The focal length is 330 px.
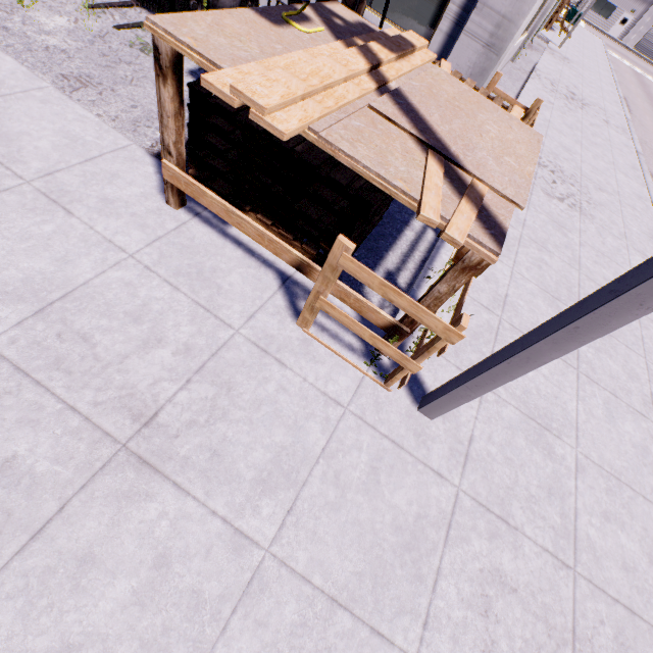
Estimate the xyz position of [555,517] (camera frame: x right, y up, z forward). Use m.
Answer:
(2.21, -1.85, 3.15)

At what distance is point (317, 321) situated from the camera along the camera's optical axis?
11.2 feet

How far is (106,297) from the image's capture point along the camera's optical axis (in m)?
2.82

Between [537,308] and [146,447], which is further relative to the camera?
[537,308]

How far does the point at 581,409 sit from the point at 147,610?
477 cm

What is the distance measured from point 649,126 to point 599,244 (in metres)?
19.6

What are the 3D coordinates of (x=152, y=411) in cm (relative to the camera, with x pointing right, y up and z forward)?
(-132, -65, 248)

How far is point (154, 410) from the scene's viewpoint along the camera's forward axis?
2488 millimetres

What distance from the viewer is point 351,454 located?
2814mm

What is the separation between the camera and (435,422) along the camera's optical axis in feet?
10.7

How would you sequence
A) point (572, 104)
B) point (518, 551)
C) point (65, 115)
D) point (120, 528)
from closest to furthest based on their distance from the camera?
point (120, 528), point (518, 551), point (65, 115), point (572, 104)

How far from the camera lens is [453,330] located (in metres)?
2.37

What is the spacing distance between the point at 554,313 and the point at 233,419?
492 centimetres

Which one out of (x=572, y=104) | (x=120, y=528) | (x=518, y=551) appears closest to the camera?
(x=120, y=528)

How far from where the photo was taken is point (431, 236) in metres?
5.23

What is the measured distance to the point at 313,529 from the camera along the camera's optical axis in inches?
95.7

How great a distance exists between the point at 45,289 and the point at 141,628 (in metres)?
2.53

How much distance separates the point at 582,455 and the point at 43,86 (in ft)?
25.0

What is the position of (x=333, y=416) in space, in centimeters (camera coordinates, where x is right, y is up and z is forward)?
(6, -81, 294)

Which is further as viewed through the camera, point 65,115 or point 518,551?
point 65,115

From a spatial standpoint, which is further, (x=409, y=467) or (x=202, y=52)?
(x=409, y=467)

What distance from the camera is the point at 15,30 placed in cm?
450

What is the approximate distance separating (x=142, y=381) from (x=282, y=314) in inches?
53.9
